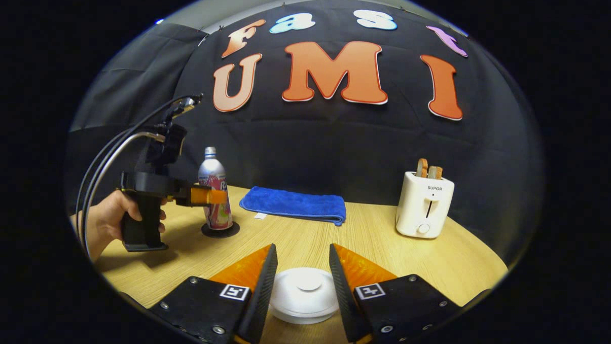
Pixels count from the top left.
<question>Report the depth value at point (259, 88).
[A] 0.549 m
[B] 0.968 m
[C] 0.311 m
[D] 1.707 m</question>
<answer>A</answer>
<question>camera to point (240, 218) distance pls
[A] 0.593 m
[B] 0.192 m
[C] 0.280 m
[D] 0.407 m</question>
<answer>D</answer>
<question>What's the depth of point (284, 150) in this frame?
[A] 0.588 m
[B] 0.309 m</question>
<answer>A</answer>
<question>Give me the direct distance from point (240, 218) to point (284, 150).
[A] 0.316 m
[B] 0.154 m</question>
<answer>A</answer>
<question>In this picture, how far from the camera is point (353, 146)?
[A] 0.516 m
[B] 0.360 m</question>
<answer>A</answer>
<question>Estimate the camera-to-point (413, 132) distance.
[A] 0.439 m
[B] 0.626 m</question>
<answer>A</answer>
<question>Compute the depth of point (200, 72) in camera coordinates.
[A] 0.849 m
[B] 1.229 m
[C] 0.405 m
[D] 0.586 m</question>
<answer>D</answer>
